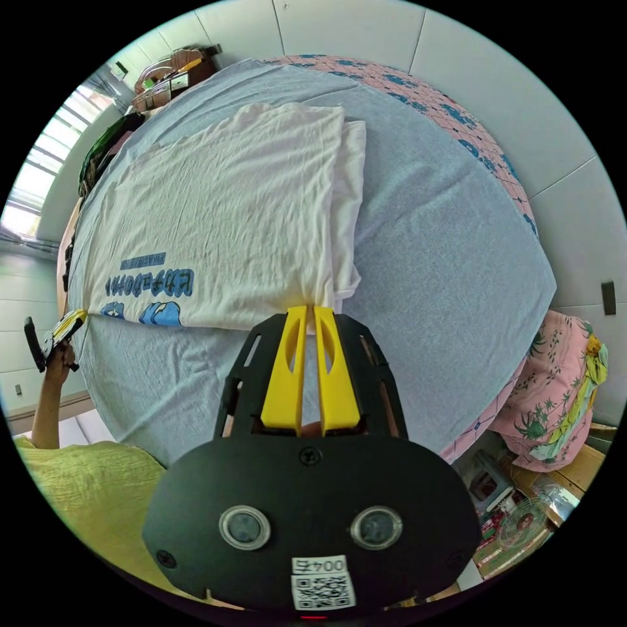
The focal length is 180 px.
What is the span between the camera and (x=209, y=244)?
0.196m

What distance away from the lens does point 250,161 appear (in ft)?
0.629

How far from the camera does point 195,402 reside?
8.13 inches

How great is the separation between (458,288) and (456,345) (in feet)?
0.232

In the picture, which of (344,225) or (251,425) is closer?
(251,425)

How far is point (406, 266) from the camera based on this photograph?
0.189m

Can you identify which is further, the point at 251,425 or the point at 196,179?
the point at 196,179

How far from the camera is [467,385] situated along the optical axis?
0.183 m

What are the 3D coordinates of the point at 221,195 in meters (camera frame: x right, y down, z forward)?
(-0.127, -0.166, 0.196)

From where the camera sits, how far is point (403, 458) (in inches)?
1.66

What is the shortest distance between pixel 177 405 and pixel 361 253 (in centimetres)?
32.8

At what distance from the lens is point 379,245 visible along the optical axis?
191 millimetres

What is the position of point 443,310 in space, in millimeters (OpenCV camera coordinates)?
(153, -9, 186)

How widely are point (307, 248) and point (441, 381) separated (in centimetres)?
22.3

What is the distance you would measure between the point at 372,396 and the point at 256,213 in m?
0.220

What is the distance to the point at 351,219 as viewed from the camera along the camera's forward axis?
17.7cm

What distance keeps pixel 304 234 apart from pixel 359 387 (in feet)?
0.536

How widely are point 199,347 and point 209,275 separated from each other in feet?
0.300

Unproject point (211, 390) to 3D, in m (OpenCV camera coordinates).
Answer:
(-0.136, 0.094, 0.204)

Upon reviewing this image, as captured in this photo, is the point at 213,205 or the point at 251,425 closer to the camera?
the point at 251,425

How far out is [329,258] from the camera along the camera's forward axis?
16.8 cm
